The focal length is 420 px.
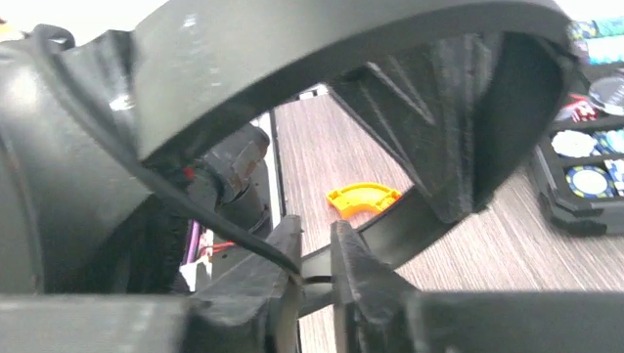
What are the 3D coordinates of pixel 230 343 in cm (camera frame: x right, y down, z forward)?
(-0.9, 1.8, 4.6)

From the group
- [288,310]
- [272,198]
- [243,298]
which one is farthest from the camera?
[272,198]

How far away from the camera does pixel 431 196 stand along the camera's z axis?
15.7cm

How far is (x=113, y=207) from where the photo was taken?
0.201 feet

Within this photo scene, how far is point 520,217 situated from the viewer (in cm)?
43.8

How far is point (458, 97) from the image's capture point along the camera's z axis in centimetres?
13.8

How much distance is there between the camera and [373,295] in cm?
7.9

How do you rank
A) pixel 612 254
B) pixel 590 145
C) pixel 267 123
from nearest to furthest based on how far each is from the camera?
pixel 612 254 < pixel 590 145 < pixel 267 123

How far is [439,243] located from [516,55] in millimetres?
351

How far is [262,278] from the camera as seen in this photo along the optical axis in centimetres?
9.1

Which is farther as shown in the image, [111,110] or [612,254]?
[612,254]

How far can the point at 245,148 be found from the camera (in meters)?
0.420

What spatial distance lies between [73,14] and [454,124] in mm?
370

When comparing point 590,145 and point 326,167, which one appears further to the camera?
point 326,167

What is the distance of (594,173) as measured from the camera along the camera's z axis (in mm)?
396

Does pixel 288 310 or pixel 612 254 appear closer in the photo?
pixel 288 310

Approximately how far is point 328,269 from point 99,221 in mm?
134

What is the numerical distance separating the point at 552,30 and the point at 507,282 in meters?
0.371

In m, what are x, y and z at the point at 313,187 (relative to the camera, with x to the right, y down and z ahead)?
(0.002, 0.014, 0.534)

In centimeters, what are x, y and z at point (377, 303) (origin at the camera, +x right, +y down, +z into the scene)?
(1.2, 2.3, 7.5)

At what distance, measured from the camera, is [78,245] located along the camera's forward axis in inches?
2.41

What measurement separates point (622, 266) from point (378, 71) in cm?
36.5
